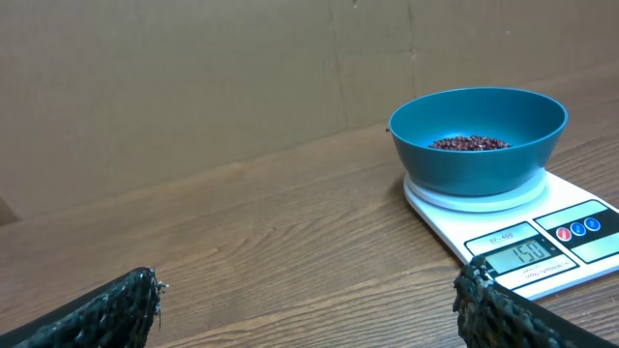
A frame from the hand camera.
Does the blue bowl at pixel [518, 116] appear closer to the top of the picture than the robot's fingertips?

Yes.

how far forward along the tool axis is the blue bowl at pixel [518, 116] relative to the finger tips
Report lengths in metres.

Looks like 0.282m.

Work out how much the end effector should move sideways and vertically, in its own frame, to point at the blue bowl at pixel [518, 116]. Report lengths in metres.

Go 0.240m to the right and 0.025m down.

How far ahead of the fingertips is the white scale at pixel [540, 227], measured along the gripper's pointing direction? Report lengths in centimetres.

Estimated 16.4cm.

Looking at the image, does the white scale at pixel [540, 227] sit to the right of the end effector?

yes

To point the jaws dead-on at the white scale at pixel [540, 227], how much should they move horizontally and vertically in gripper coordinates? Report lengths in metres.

Move 0.210m to the right and 0.096m down.

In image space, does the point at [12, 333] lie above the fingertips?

No.

